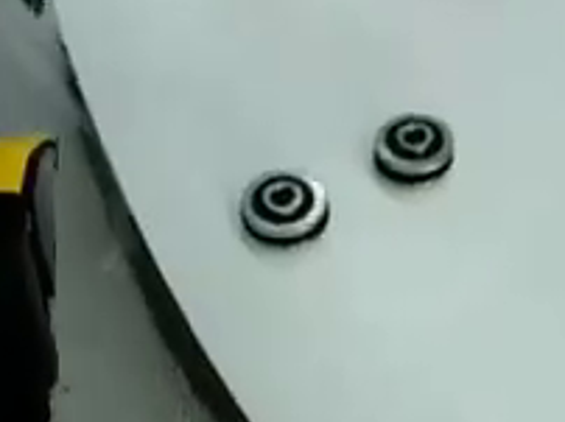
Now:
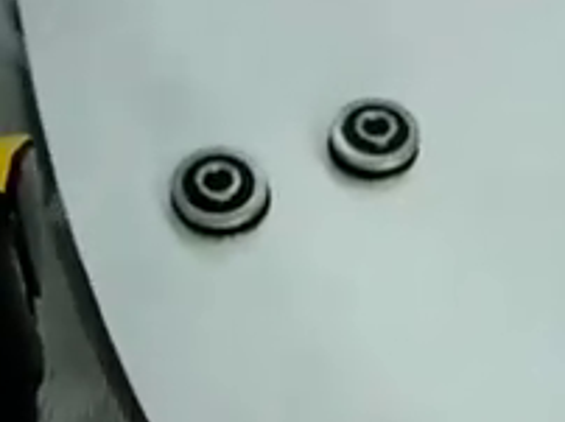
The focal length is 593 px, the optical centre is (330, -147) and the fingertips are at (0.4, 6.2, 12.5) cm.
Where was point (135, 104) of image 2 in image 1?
[195, 133]
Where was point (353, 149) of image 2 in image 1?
[397, 158]
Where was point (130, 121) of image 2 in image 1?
[193, 148]
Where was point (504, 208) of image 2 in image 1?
[536, 196]
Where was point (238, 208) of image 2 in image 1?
[302, 219]
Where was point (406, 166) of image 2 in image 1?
[445, 168]
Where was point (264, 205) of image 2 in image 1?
[324, 215]
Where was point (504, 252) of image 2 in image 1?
[542, 235]
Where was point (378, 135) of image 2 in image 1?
[418, 144]
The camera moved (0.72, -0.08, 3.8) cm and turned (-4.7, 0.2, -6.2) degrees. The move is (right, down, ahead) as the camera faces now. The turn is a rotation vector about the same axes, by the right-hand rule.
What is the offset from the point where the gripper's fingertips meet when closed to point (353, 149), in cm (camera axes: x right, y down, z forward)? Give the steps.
Match in image 1: (397, 158)
Lens distortion: too large to triangulate
Depth by eye: about 24.7 cm
Right of the camera: about 1.1 cm
Down from the camera: about 13.5 cm
From the fingertips = (right, down, depth) - fingertips = (1.1, 13.5, 24.7) - (0.4, 6.2, 12.5) = (0.7, 7.3, 12.2) cm
Would the fingertips close on that exact spot? no
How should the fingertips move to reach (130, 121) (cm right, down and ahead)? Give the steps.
Match in image 1: (193, 148)
Lens distortion: too large to triangulate
Depth by eye: about 26.7 cm
Right of the camera: about -10.2 cm
Down from the camera: about 13.6 cm
From the fingertips = (right, down, depth) - fingertips = (-10.2, 13.6, 26.7) - (0.4, 6.2, 12.5) = (-10.6, 7.4, 14.2) cm
Would the fingertips close on that exact spot? no
